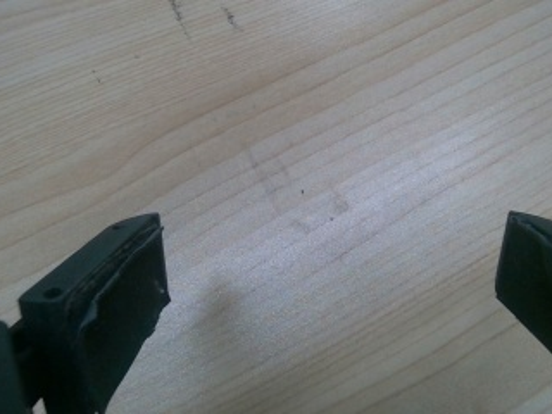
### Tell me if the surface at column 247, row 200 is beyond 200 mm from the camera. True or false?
false

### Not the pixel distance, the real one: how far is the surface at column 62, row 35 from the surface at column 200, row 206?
108 mm

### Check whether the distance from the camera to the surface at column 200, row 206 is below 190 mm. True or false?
true

